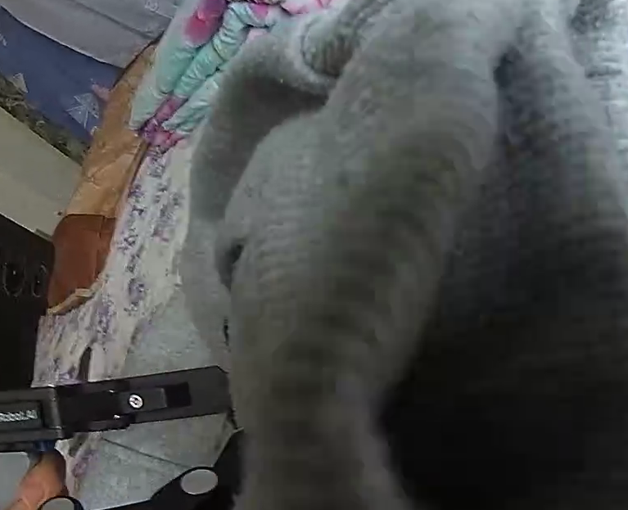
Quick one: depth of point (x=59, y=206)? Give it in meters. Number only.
1.678
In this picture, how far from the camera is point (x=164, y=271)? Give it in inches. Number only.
19.2
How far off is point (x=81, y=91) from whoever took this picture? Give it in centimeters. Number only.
139.3
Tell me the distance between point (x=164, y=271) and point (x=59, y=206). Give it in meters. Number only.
1.444
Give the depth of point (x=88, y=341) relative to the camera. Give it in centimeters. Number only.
64.8
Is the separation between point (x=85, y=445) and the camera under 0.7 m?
Yes
